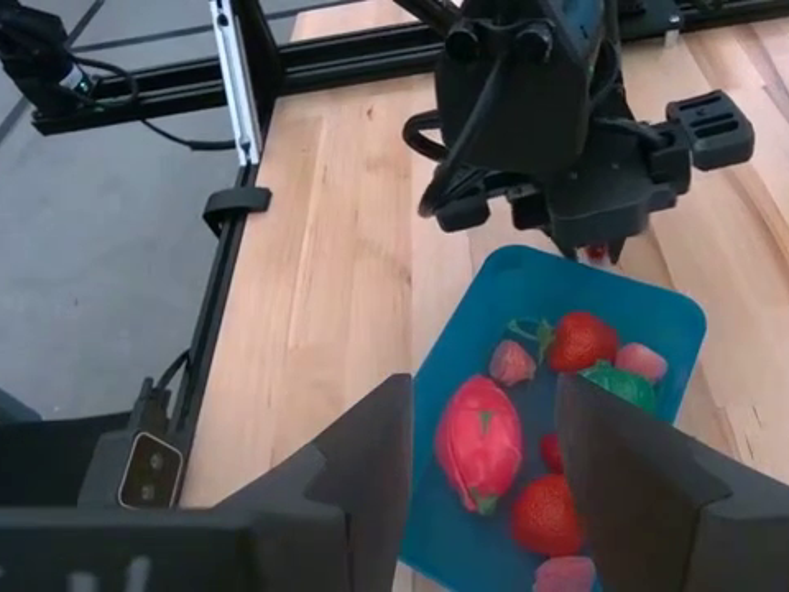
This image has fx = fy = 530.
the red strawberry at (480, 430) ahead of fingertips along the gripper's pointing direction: 15 centimeters
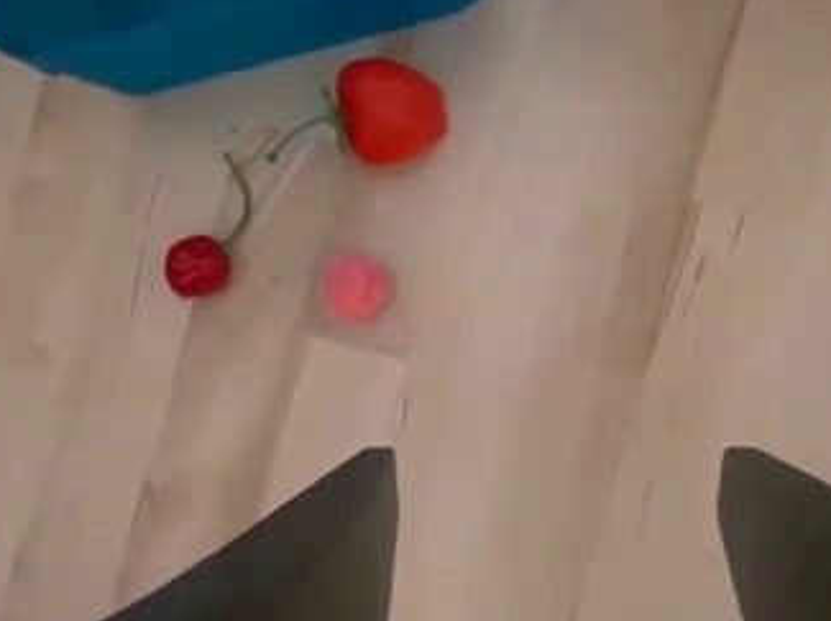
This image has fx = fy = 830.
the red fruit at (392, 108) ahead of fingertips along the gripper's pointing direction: 22 centimeters
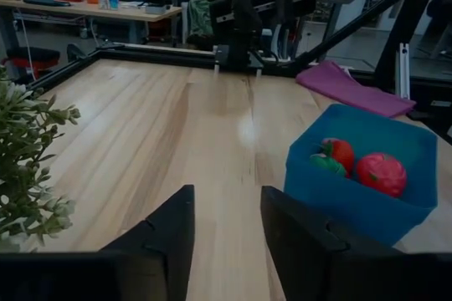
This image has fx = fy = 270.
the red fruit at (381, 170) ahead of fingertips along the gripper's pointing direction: 14 centimeters
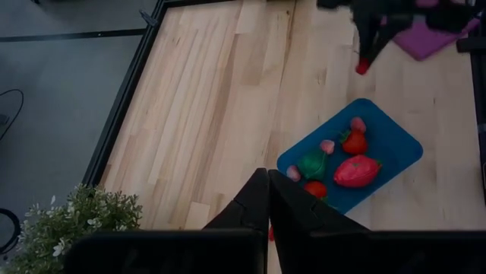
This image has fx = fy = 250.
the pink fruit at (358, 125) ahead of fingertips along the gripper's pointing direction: 31 centimeters
